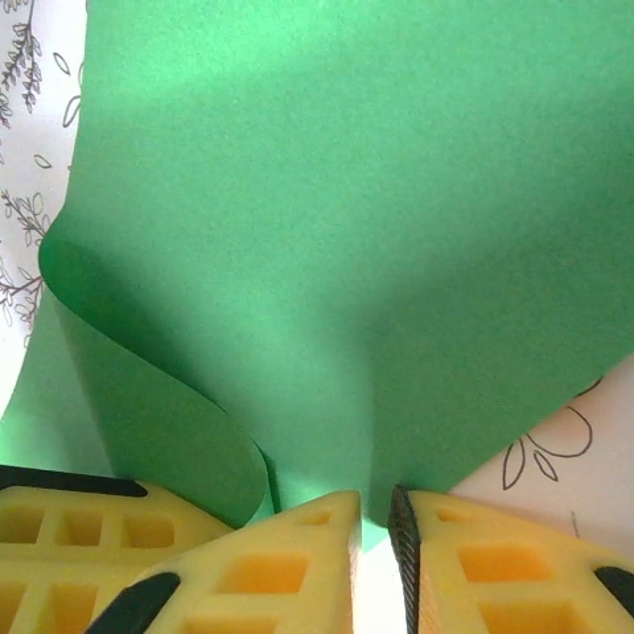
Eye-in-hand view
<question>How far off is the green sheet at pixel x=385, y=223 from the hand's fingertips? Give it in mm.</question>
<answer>Roughly 52 millimeters</answer>
